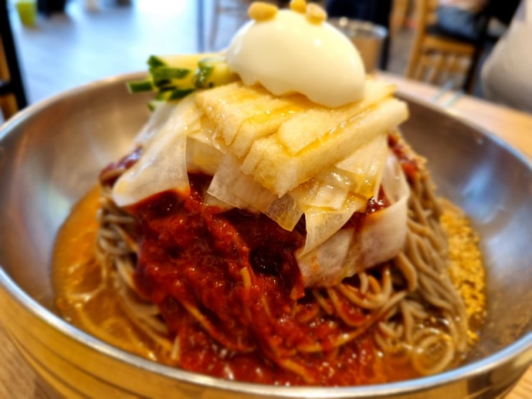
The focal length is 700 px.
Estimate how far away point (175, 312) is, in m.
0.215
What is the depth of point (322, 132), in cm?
19.9
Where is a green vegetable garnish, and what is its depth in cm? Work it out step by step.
Pixel: (182, 76)
Edge pixels: (127, 87), (228, 67)
Size in the image = √((228 - 127)² + (87 - 67)²) = 103 px
Actual size ≈ 3.2 cm
Distance from the camera = focal length · actual size / size in the image = 700 · 3.2 / 103 = 21.7 cm
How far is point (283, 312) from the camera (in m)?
0.206
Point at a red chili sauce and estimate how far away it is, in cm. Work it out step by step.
Pixel: (235, 307)
Edge pixels: (132, 206), (366, 382)
Size in the image = √((366 - 132)² + (382 - 206)²) = 293 px
Actual size ≈ 8.7 cm
Distance from the camera = focal length · actual size / size in the image = 700 · 8.7 / 293 = 20.8 cm
